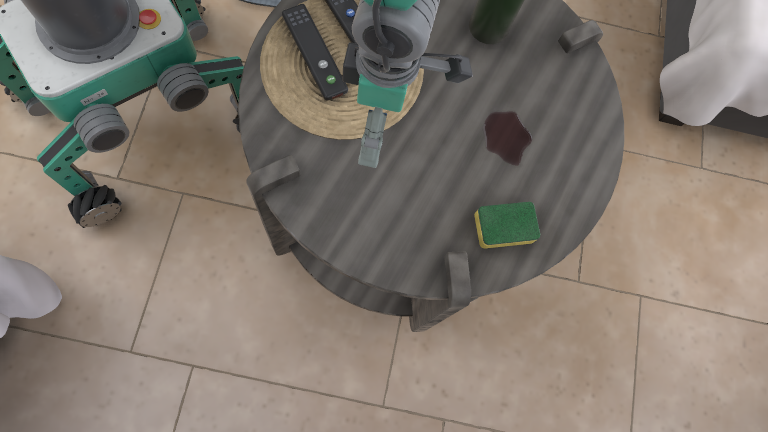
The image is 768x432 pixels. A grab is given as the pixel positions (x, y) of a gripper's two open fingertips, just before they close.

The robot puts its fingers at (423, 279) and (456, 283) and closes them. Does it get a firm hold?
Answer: No

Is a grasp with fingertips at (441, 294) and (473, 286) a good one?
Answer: Yes

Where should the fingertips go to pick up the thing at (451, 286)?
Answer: [[440, 280], [473, 279]]

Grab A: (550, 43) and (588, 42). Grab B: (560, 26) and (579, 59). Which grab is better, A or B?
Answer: B

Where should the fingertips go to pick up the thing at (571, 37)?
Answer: [[568, 22], [590, 55]]

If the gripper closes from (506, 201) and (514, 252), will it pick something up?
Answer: Yes

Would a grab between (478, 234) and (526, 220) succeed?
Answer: No

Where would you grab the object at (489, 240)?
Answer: [[500, 202], [509, 252]]

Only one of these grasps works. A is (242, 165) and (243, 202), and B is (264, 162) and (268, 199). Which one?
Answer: B

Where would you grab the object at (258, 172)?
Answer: [[265, 160], [280, 195]]

